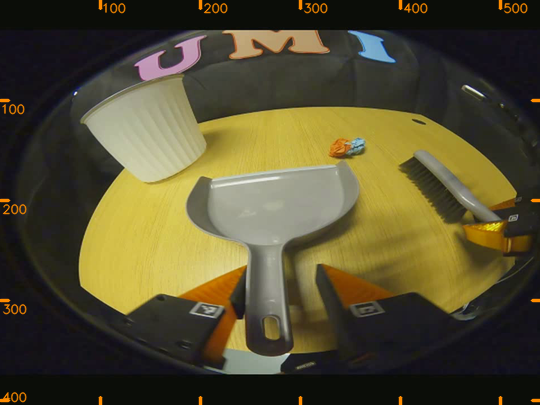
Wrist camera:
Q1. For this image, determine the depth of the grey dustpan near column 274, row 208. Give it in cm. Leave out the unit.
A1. 20.9

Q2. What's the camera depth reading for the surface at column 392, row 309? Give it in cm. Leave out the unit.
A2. 5.6

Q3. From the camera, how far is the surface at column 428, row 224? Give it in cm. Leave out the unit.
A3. 15.5

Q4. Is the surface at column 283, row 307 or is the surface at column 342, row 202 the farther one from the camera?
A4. surface at column 342, row 202

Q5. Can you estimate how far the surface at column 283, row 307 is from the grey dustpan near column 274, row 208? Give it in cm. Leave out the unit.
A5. 13.3

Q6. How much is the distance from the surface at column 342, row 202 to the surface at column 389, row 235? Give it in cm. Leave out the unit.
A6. 7.2

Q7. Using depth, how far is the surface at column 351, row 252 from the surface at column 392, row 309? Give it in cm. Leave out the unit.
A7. 10.5

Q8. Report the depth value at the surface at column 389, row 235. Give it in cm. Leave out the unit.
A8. 16.2

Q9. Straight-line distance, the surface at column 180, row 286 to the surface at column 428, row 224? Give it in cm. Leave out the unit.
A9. 31.1

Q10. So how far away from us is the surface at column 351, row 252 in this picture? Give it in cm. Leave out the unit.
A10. 15.8

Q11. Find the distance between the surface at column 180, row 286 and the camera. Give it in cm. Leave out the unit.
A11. 16.1

